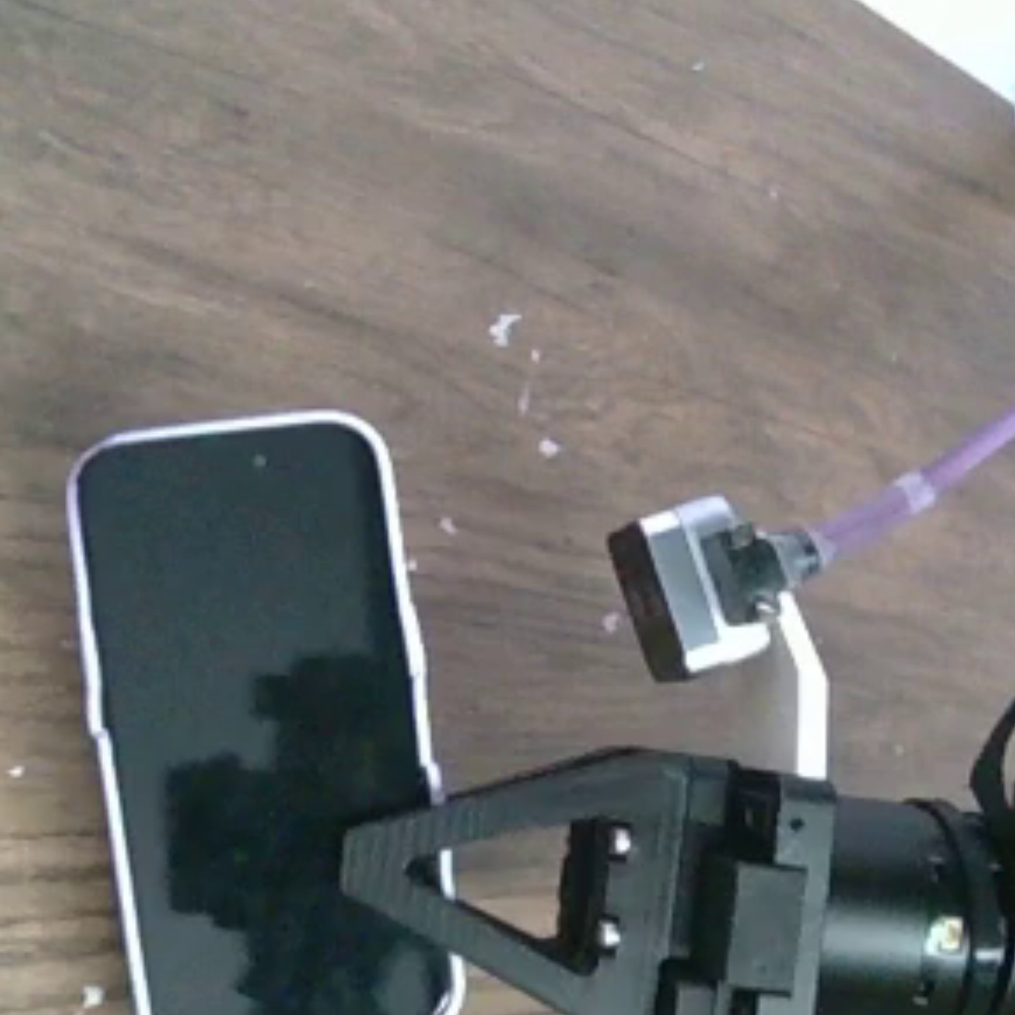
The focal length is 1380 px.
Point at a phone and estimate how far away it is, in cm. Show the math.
Pixel: (239, 565)
Edge pixels: (101, 768), (428, 728)
Size in pixels = sqrt((428 - 101)^2 + (768 - 728)^2) = 329 px
True size: about 7.8 cm
Depth = focal length * true size / size in pixels = 1380 * 7.8 / 329 = 32.7 cm
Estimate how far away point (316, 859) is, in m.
0.33
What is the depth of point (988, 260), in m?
0.81
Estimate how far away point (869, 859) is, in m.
0.32
